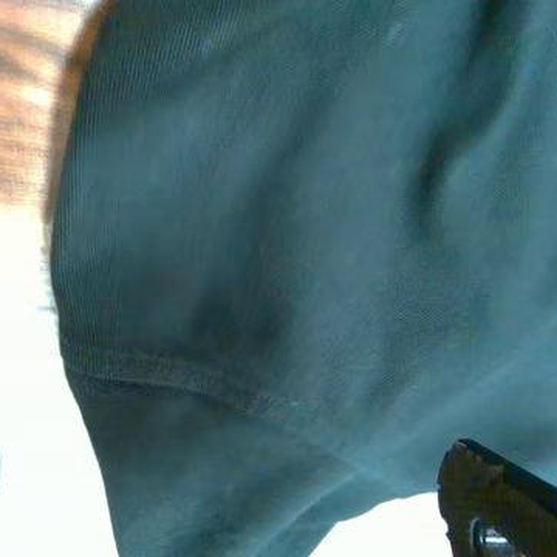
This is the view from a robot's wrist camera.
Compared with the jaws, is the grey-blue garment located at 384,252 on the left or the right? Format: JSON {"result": "right"}
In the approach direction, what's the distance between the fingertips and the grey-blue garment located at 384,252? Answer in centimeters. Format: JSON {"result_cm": 7.7}
